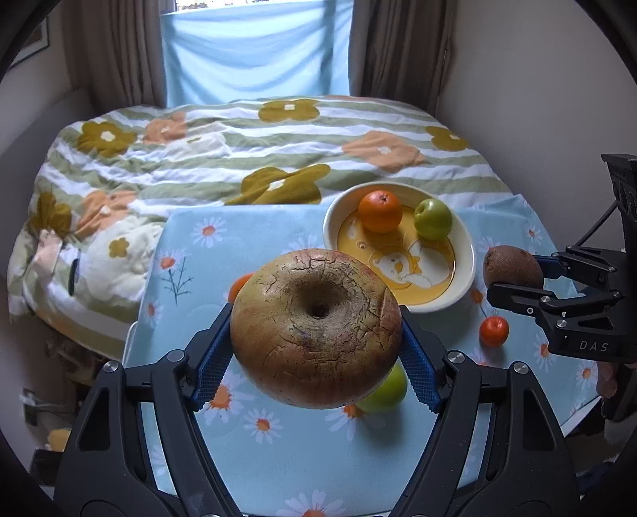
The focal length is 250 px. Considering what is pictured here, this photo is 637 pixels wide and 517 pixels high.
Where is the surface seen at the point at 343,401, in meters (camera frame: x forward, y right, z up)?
(0.074, 0.009, -0.057)

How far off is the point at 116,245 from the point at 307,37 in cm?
139.7

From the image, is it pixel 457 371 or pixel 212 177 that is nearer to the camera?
pixel 457 371

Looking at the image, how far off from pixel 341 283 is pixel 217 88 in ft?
5.135

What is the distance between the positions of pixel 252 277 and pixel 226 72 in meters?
1.528

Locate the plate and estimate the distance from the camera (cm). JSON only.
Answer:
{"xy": [466, 270], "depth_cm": 26.3}

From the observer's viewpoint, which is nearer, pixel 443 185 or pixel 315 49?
pixel 443 185

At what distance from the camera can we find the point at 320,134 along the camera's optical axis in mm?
843

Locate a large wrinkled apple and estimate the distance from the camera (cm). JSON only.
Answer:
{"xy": [316, 328], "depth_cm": 7.9}

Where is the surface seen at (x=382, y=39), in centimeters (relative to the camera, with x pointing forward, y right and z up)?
(96.3, 36.0, 112.2)

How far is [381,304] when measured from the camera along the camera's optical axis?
0.291ft

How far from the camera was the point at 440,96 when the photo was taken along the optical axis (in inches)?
45.31

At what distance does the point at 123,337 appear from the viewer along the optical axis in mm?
435

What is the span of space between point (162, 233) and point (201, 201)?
0.359 metres

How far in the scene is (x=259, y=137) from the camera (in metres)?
0.822

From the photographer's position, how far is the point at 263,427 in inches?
7.01

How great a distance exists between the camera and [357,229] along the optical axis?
0.322 meters

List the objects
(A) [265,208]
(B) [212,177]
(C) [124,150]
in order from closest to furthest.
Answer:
(A) [265,208], (B) [212,177], (C) [124,150]

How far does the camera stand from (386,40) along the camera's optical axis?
963 mm
